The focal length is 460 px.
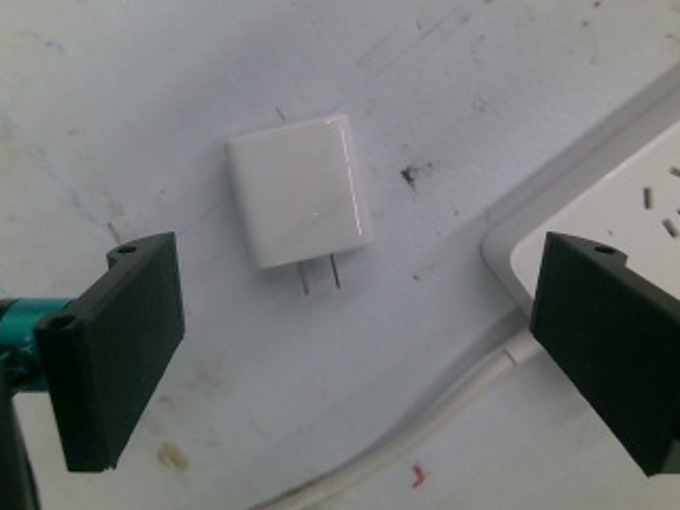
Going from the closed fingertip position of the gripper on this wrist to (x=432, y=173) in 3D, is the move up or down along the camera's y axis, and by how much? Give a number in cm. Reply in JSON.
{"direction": "up", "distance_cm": 4.1}

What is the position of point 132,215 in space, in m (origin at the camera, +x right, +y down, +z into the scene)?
(-0.087, -0.017, 0.189)

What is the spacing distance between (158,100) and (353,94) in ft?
0.260

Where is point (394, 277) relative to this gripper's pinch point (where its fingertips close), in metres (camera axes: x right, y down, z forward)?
(0.019, 0.002, 0.083)

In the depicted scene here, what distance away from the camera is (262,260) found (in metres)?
0.165

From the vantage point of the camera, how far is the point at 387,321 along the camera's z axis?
200 millimetres

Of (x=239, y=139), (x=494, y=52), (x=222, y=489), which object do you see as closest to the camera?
(x=239, y=139)

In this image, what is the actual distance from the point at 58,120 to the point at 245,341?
12.0 centimetres

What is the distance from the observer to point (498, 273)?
18.6 centimetres

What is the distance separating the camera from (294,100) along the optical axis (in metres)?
0.186

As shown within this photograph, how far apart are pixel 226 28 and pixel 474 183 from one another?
11.8 centimetres

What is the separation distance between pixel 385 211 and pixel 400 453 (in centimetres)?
10.8

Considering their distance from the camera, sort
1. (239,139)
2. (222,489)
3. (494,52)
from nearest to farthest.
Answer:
1. (239,139)
2. (494,52)
3. (222,489)

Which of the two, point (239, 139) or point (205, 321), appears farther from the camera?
point (205, 321)

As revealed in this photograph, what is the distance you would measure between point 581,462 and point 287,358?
140 millimetres

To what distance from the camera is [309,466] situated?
0.680ft

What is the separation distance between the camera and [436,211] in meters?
0.194

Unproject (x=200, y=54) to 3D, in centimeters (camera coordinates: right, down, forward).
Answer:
(-5.6, -8.1, 18.2)

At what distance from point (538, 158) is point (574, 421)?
0.117 m

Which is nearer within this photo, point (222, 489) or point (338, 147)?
point (338, 147)

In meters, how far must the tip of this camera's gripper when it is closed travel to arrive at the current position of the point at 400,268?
0.085

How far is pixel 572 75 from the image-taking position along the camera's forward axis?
189mm

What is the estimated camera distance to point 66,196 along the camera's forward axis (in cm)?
18.7

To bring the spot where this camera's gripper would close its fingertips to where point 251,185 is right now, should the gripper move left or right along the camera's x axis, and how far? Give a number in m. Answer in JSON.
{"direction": "left", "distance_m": 0.035}

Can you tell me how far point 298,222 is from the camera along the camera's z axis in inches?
6.45

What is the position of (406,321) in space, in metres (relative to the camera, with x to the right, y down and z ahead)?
(0.028, 0.029, 0.200)
